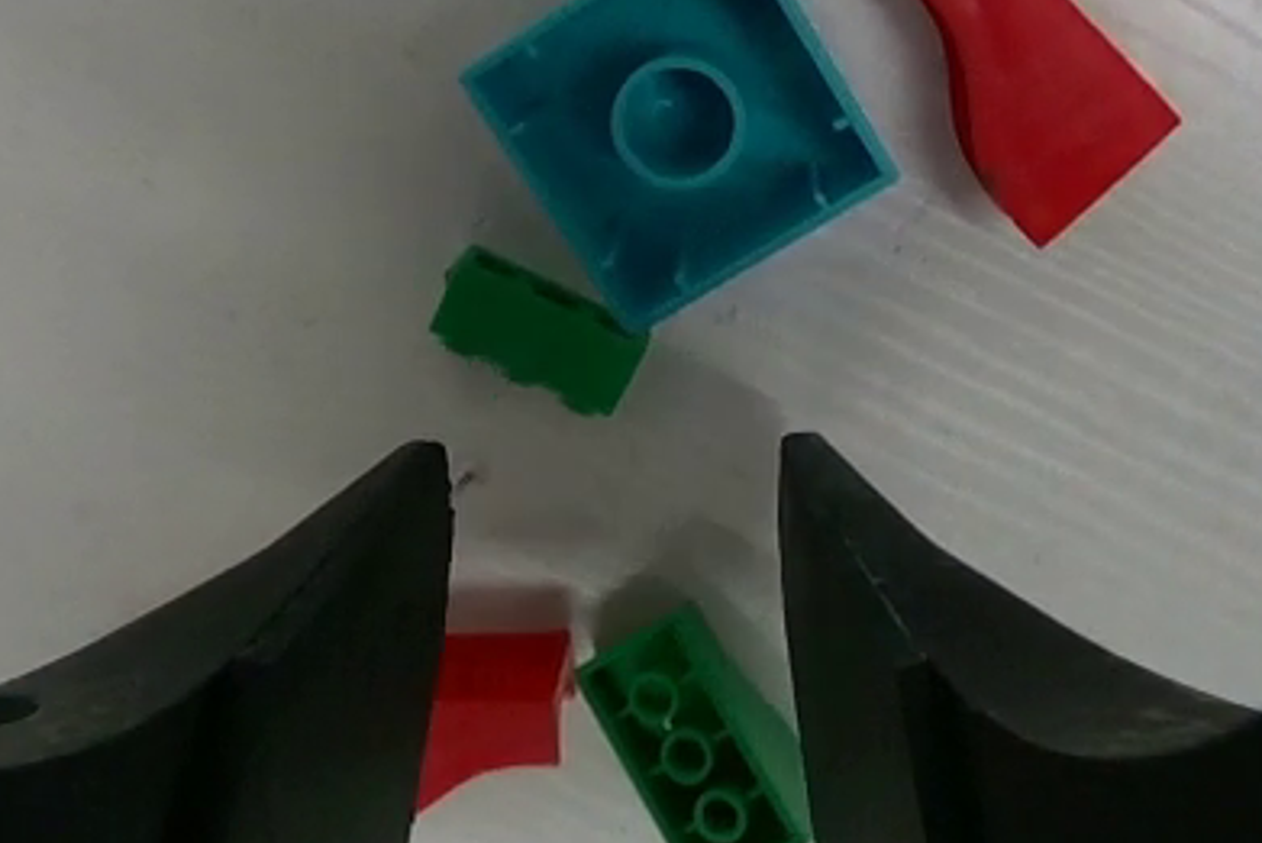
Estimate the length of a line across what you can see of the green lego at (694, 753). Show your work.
Actual size ≈ 1.9 cm
Opposite edges: (638, 786), (772, 709)
Size in the image = sqrt((772 - 638)^2 + (786 - 709)^2) = 155 px
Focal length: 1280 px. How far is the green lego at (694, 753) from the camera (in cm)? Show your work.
Distance from the camera = focal length * actual size / size in the image = 1280 * 1.9 / 155 = 15.7 cm
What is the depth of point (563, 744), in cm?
17.2
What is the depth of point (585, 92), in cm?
12.7
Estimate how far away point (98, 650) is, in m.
0.088
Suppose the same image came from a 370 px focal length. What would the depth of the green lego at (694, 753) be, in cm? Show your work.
Distance from the camera = focal length * actual size / size in the image = 370 * 1.9 / 155 = 4.5 cm
